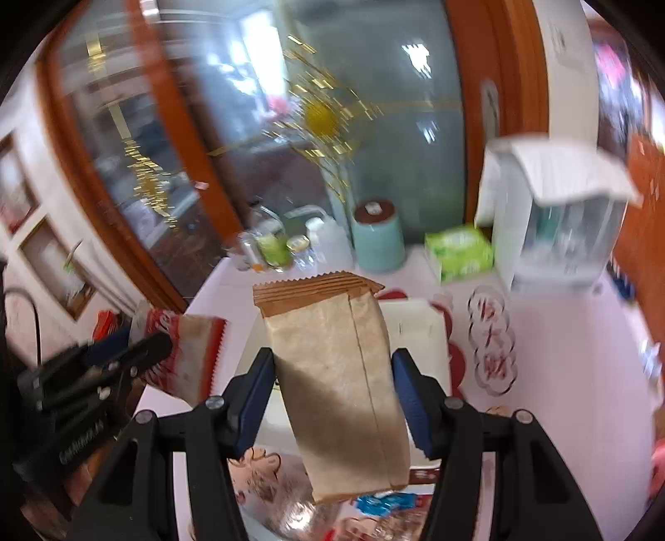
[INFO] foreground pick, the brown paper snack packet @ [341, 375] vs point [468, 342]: The brown paper snack packet @ [341, 375]
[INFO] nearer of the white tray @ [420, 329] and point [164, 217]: The white tray @ [420, 329]
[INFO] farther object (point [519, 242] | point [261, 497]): Point [519, 242]
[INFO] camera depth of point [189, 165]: 53.6 centimeters
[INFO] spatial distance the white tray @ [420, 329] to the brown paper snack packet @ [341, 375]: 34.5 centimeters
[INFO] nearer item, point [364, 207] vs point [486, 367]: Point [486, 367]
